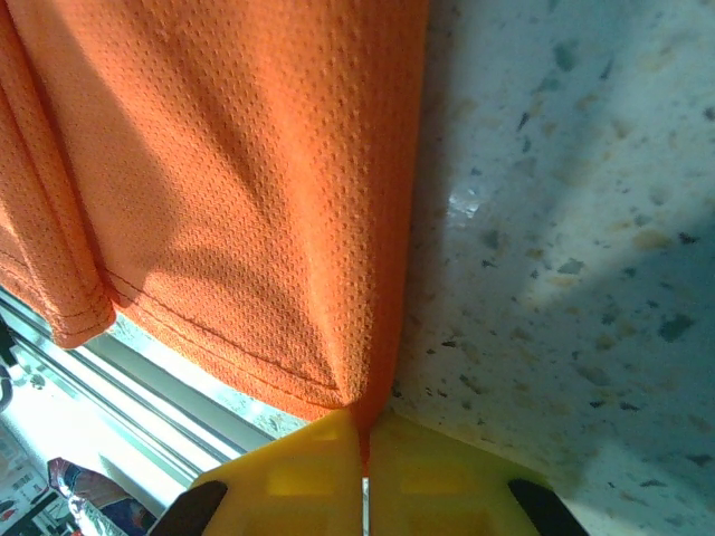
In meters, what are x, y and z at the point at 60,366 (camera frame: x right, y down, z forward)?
(-0.170, 0.054, 0.247)

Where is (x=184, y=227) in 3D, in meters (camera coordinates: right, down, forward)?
(-0.036, -0.009, 0.090)

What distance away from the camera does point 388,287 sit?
0.070 m

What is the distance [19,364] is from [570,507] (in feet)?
1.165

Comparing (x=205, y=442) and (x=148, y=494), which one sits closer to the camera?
(x=205, y=442)

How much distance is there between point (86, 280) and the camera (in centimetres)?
12.0

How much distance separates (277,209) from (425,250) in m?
0.026

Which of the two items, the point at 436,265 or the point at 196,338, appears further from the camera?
the point at 196,338

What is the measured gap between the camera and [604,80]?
4.3 cm

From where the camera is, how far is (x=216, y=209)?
0.082 metres

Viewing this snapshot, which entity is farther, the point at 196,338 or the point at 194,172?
the point at 196,338

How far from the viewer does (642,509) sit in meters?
0.066

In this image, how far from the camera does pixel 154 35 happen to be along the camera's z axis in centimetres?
6.7

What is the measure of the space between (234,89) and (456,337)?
52 millimetres

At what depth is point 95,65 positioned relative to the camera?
79 mm

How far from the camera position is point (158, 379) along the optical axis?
6.48 inches

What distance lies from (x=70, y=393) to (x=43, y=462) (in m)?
0.421

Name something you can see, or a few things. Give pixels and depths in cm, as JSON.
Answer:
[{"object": "t-shirt", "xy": [246, 201], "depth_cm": 7.7}]
